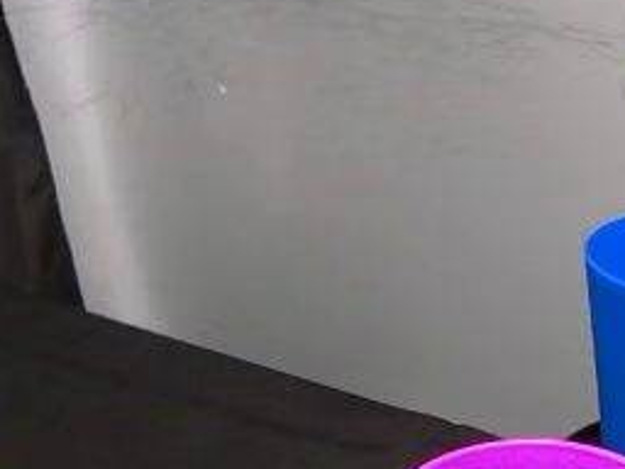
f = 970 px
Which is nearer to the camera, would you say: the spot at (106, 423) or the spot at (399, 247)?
The spot at (106, 423) is closer to the camera.

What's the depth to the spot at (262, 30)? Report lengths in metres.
Looks like 0.867m.

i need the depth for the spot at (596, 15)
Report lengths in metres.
About 0.676m from the camera.

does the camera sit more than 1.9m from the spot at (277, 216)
no

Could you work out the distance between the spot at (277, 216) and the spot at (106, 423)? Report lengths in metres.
I'd say 0.435m.

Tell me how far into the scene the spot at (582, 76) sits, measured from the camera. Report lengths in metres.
Maybe 0.699m.

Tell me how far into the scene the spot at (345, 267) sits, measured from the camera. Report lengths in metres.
About 0.911m from the camera.

